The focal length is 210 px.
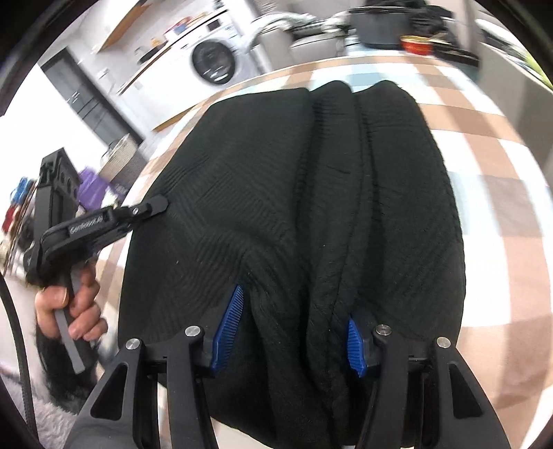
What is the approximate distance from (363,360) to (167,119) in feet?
10.36

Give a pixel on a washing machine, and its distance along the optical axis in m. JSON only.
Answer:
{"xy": [214, 62], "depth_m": 1.433}

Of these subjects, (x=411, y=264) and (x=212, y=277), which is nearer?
(x=411, y=264)

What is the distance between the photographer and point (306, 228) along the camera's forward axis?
0.14 m

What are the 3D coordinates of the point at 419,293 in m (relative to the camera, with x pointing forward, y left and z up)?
(0.103, -0.080, -0.033)

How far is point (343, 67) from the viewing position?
32.9 cm

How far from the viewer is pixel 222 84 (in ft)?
5.11

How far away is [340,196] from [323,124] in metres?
0.09

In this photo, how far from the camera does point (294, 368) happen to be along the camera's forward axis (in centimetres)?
10.1

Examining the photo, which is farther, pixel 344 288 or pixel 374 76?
pixel 374 76

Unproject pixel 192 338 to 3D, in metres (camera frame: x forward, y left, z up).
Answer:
(0.067, 0.034, -0.037)

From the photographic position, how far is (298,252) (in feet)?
0.44

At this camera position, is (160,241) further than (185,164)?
No

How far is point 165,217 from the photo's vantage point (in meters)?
0.20

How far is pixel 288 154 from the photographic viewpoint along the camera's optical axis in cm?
17.3

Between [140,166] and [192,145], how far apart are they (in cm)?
163.5

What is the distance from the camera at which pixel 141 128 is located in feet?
7.57

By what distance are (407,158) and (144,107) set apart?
128.84 inches
